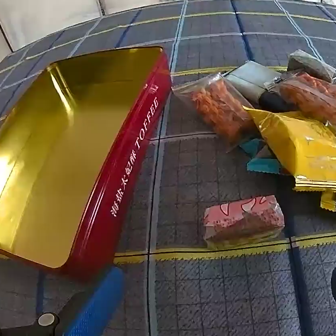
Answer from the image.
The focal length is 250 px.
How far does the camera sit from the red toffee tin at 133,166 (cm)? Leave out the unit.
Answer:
20.3
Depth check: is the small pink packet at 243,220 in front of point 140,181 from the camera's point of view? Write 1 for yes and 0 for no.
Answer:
1
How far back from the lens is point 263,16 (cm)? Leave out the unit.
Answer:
38.1
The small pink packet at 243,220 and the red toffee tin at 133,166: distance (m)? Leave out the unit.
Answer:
0.102
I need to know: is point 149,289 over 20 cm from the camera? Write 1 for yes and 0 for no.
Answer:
0
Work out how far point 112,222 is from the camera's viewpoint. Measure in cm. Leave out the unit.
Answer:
17.4
